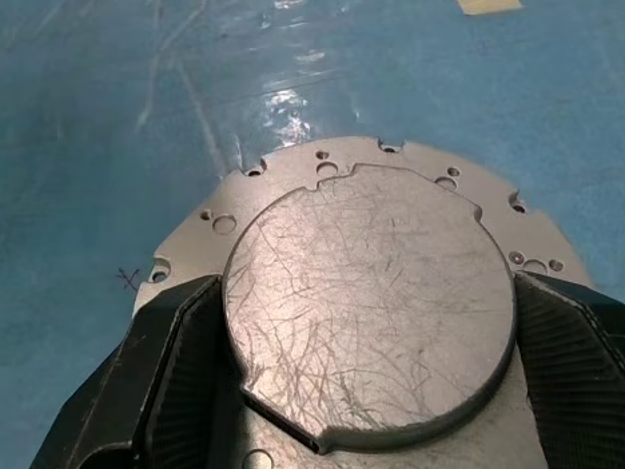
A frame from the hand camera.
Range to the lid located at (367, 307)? Its depth is about 0.095 m.
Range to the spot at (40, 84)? Its depth is about 0.230 m.
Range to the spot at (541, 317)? Its depth is about 0.089 m.
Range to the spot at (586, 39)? Its depth is about 0.202 m.
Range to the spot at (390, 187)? Its depth is about 0.111 m.
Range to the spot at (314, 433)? Its depth is about 0.081 m.
